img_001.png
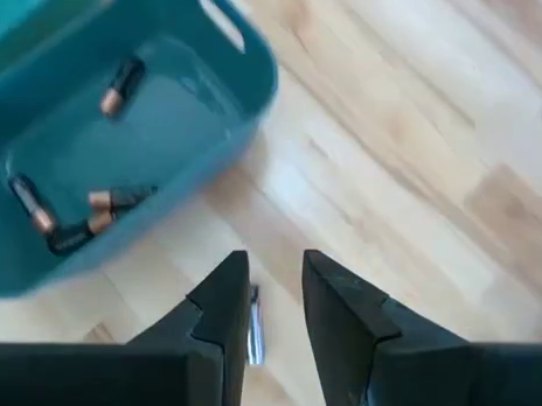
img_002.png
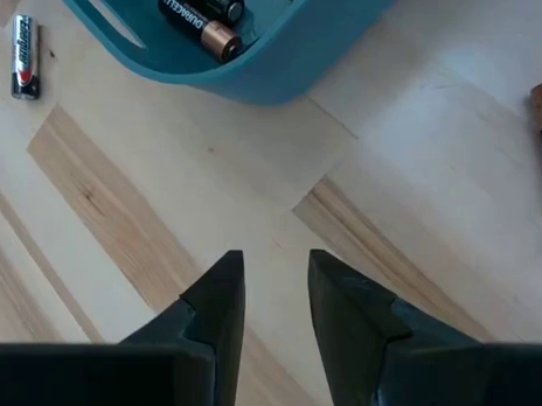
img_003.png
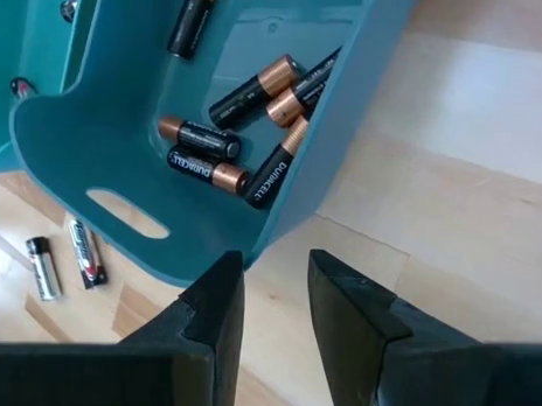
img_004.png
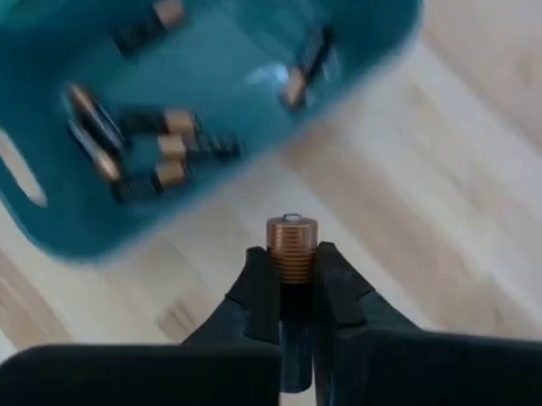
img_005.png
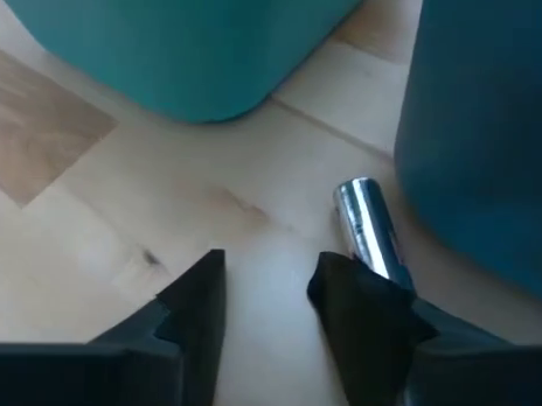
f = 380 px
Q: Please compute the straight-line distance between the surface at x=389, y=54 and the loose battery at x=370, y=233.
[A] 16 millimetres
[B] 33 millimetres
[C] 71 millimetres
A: [C] 71 millimetres
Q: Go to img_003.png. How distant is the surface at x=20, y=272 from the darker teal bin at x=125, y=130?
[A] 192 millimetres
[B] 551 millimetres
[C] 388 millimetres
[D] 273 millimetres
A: [A] 192 millimetres
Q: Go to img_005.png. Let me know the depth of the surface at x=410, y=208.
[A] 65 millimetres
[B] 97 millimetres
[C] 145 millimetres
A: [B] 97 millimetres
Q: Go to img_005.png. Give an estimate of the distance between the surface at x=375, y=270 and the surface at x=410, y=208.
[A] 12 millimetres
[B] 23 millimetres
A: [B] 23 millimetres
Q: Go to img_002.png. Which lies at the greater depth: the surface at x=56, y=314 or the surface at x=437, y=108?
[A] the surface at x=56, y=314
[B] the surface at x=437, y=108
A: [A] the surface at x=56, y=314
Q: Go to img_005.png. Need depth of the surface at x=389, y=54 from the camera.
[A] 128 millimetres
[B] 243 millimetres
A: [A] 128 millimetres
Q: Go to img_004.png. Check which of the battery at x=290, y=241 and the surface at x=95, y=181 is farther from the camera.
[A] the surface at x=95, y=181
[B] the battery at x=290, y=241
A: [A] the surface at x=95, y=181
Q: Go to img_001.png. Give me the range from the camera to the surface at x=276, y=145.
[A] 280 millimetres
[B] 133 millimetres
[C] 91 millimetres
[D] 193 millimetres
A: [A] 280 millimetres
